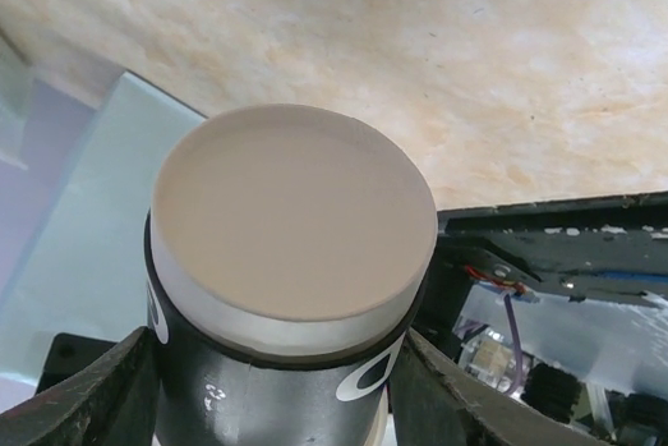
I'd like to know the width of the white lid located at [295, 211]. [centimeters] about 5.7 centimeters
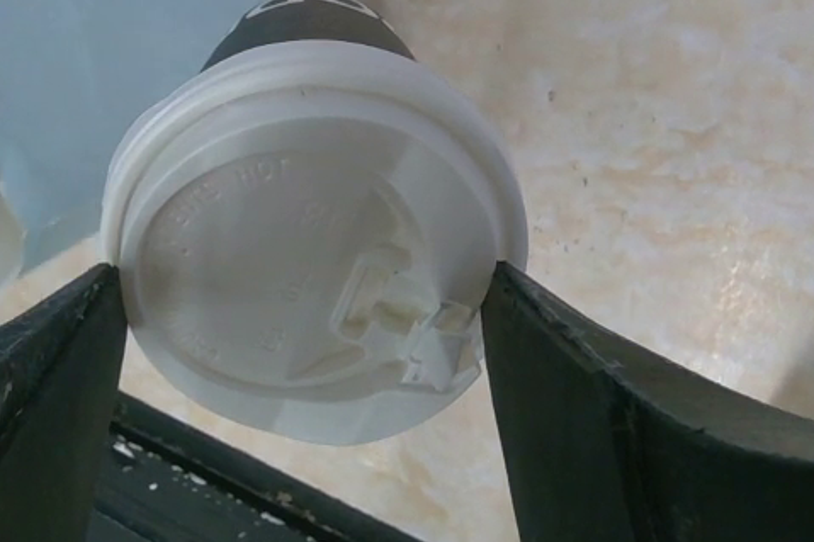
I'd like to know the width of the white sip lid located at [313, 221]. [centimeters] about 7.5 centimeters
